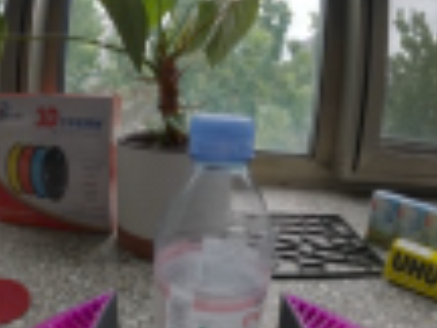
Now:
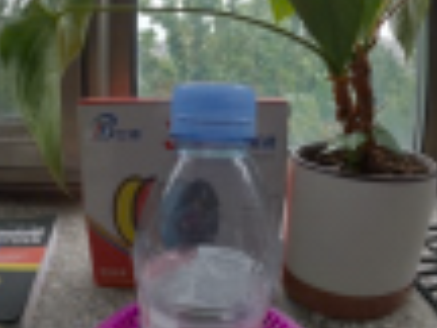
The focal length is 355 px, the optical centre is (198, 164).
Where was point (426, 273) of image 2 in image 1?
hidden
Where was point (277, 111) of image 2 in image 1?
[105, 103]
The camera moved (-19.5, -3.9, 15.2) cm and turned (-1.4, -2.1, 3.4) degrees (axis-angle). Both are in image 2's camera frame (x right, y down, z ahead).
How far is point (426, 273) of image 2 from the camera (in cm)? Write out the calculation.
In image 1: hidden, so can't triangulate
Estimated depth ≈ 37.8 cm
